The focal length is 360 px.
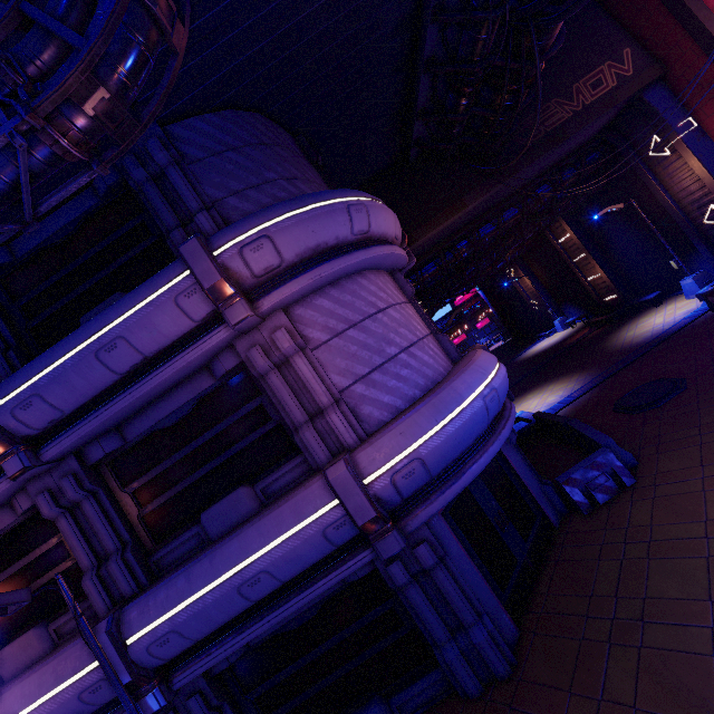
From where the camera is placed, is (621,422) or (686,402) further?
(621,422)

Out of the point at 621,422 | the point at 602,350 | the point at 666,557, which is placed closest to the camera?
the point at 666,557

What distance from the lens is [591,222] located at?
2261 cm

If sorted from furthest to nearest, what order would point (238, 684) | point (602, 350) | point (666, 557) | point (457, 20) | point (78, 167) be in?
point (602, 350), point (457, 20), point (78, 167), point (238, 684), point (666, 557)

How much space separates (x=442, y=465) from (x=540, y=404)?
1356 centimetres

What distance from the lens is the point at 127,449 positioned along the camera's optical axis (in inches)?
291

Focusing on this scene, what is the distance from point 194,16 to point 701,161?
62.3ft

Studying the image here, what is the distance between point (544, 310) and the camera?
3291cm

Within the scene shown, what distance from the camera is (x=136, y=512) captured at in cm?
725

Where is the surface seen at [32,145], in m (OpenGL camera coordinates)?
(-3.91, 2.55, -4.31)

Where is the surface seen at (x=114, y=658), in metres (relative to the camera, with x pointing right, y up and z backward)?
(-3.97, -4.94, -5.85)

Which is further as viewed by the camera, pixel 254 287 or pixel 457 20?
pixel 457 20

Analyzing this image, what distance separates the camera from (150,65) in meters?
4.64

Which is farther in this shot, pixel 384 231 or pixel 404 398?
pixel 384 231

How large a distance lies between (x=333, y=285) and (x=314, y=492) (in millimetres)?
4097

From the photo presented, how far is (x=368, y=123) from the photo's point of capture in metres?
11.9

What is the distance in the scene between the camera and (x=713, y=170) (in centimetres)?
1459

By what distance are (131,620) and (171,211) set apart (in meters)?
7.52

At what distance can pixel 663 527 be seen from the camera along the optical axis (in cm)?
697

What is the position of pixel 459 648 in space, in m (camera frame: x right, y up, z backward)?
(1.82, -5.20, -6.36)

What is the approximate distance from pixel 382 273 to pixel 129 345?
5575 mm

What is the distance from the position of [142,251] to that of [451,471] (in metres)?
7.77

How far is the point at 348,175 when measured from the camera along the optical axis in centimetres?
1396
